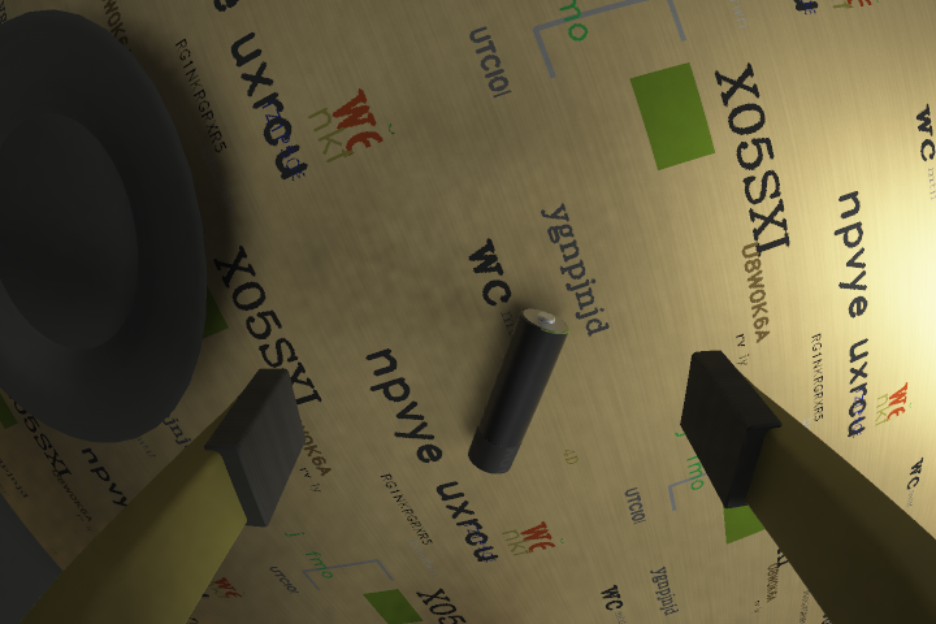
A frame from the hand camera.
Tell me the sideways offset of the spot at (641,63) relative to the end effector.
right: 4.0 cm
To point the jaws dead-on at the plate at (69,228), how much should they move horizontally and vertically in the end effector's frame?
left: 14.2 cm, up: 3.8 cm
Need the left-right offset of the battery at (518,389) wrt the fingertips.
right: 0.8 cm
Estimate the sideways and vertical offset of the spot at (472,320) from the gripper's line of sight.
left: 0.5 cm, up: 0.4 cm
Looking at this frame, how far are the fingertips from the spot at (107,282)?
around 13.4 cm
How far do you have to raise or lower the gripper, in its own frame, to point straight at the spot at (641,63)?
up: 7.6 cm
